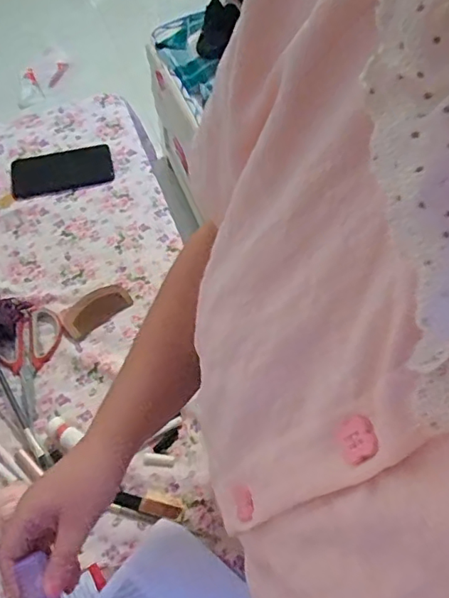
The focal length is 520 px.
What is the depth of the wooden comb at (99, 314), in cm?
71.1
